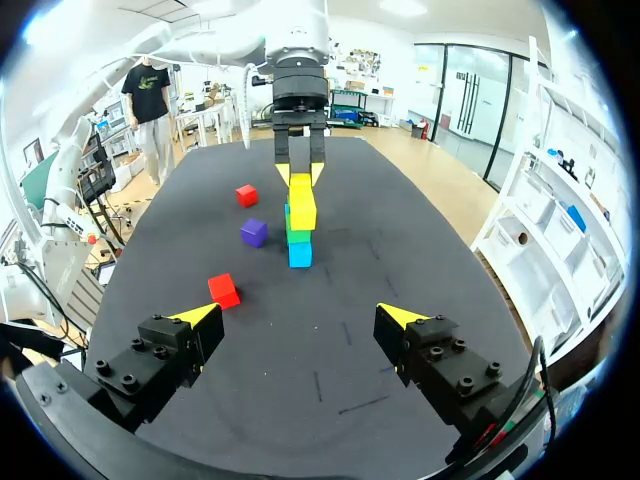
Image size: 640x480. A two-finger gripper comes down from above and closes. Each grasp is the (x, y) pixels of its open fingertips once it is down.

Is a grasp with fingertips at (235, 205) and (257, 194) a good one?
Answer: Yes

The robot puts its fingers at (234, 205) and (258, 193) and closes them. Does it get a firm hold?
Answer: Yes

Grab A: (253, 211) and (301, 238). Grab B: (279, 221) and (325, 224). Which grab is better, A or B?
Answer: B

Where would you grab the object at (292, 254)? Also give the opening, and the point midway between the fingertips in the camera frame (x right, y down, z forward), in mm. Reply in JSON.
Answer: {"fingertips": [[283, 210], [319, 211]], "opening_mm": 51, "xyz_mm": [-7, -32, 298]}

